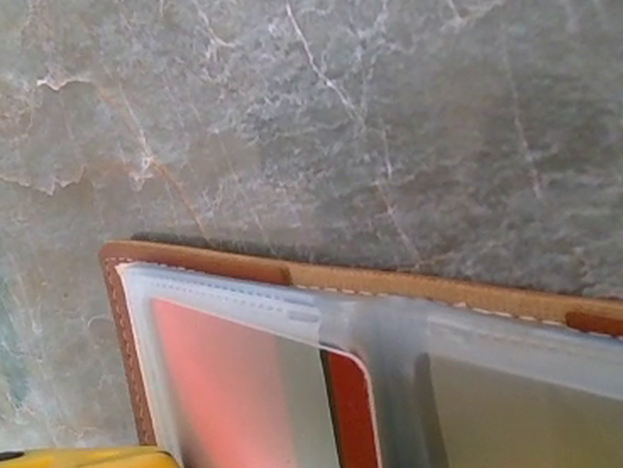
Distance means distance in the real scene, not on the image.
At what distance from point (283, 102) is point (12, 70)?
89 mm

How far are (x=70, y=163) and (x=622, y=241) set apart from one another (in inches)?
4.67

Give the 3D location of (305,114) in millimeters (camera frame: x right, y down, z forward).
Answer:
(-1, -16, 91)

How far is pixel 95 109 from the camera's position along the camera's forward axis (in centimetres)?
13.3

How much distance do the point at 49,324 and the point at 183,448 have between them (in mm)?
77

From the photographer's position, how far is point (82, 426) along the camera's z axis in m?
0.193

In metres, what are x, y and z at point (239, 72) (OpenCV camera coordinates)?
(-0.010, -0.023, 0.099)

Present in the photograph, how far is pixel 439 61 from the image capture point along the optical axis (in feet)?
0.242

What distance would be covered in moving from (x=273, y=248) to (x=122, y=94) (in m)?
0.043

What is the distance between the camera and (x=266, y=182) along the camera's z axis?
0.102 m

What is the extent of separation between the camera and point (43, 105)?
14.9 centimetres

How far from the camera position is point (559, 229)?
6.8 cm

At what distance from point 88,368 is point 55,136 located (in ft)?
0.202

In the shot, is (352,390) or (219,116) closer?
(352,390)

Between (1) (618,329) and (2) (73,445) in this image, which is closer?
(1) (618,329)

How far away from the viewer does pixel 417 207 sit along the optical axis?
0.268 feet

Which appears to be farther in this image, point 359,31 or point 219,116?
point 219,116

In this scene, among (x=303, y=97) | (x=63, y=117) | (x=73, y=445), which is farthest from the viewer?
(x=73, y=445)

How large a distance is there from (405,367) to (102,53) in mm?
82

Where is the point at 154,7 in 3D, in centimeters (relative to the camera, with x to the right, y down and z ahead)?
(-2.4, -3.6, 10.9)

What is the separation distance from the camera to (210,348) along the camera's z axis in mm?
108

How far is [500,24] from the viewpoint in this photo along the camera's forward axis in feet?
0.221

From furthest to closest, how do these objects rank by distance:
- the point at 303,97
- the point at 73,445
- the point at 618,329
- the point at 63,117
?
1. the point at 73,445
2. the point at 63,117
3. the point at 303,97
4. the point at 618,329
